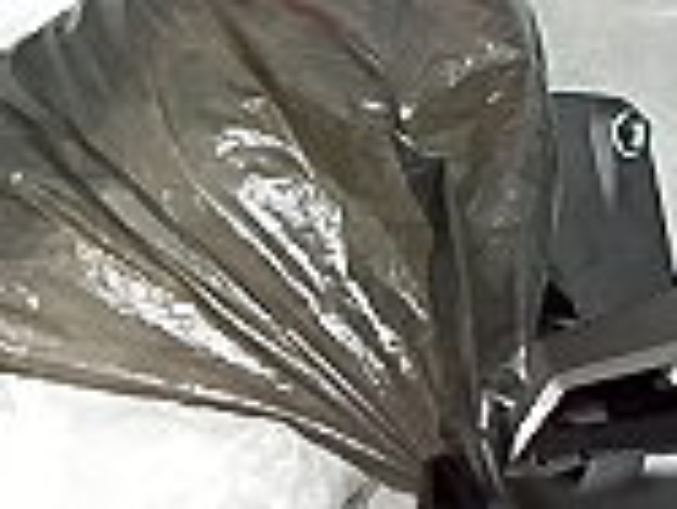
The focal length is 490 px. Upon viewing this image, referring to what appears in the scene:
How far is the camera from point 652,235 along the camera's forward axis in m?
0.570

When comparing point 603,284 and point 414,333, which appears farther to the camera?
point 603,284

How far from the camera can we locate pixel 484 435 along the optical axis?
0.377 feet

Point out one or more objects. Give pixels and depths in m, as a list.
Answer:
- trash bag [306,230]: 0.136 m

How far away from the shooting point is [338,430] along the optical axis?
0.133 m

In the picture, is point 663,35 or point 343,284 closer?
point 343,284

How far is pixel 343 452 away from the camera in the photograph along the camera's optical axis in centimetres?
13.5

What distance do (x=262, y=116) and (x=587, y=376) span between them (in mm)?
213

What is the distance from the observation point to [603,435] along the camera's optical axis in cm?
25.7

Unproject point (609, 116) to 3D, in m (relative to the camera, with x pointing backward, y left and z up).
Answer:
(-0.564, -0.321, 0.164)

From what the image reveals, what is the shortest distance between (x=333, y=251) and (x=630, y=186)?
56.0 cm

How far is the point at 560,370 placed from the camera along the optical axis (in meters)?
0.263

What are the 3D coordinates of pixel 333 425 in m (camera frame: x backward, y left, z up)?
(-0.133, 0.001, -0.046)

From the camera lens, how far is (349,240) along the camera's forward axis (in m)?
0.133

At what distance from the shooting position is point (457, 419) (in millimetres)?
118

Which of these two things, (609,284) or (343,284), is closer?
(343,284)

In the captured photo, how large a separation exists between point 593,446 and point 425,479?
0.670 ft

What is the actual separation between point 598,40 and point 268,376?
110.2 cm
